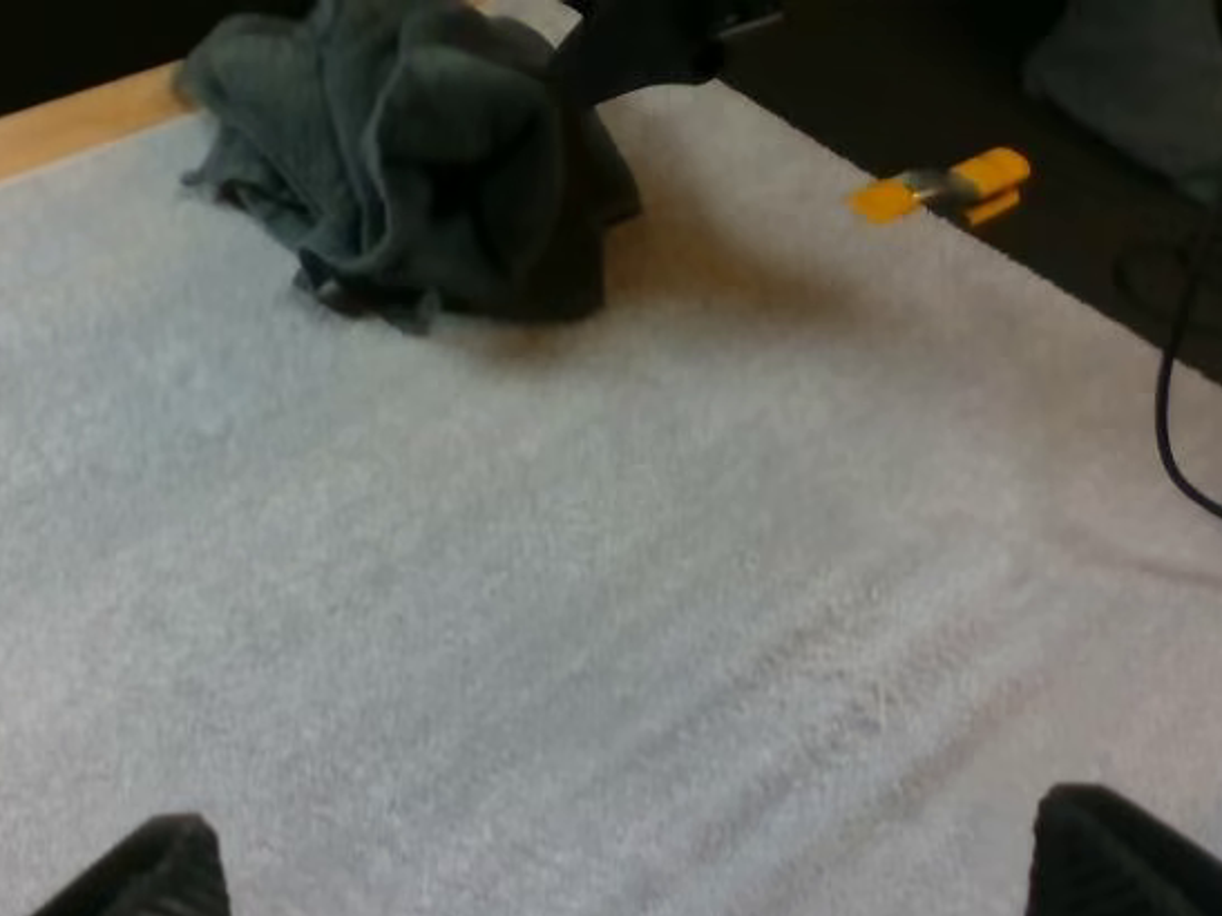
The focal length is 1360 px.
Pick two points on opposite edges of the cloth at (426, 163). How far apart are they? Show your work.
True size ≈ 21.0 cm
Endpoints: (206, 163), (622, 163)
Apparent size = 622 − 206 = 416 px
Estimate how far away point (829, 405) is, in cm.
63.5
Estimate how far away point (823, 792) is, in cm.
49.6
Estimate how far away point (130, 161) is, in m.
0.700
